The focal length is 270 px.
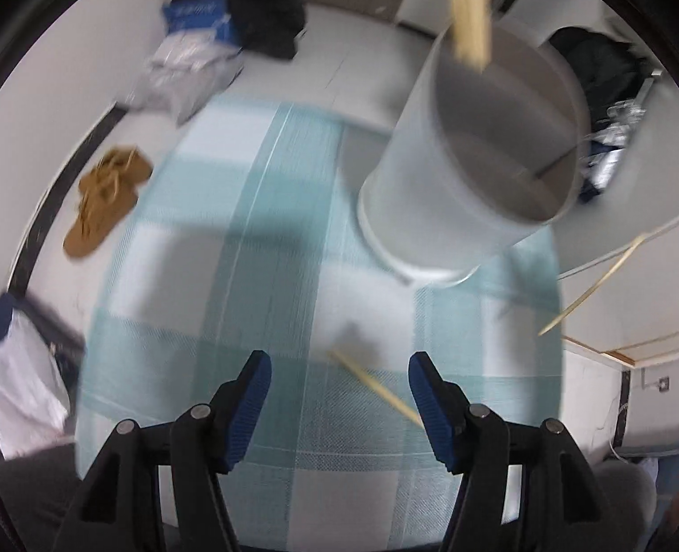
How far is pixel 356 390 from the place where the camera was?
155mm

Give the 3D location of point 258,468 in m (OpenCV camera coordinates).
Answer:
(-0.047, 0.110, 0.124)

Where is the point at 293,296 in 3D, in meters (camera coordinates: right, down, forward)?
(-0.028, 0.013, 0.167)

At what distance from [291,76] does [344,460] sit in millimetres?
1205

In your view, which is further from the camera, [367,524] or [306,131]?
[306,131]

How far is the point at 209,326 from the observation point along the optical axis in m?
0.147

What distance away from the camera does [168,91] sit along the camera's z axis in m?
0.587

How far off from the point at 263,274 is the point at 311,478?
0.424 ft

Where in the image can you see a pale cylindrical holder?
(468, 165)

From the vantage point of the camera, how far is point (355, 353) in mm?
163

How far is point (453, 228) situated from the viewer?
14.3 cm

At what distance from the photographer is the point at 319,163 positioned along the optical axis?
0.210 m

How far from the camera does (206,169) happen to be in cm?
18.2

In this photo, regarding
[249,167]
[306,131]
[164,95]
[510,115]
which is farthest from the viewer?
[164,95]

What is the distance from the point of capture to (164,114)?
0.686 metres

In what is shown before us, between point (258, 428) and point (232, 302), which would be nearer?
point (258, 428)

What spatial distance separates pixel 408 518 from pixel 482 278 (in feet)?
0.648

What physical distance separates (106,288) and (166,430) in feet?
0.431
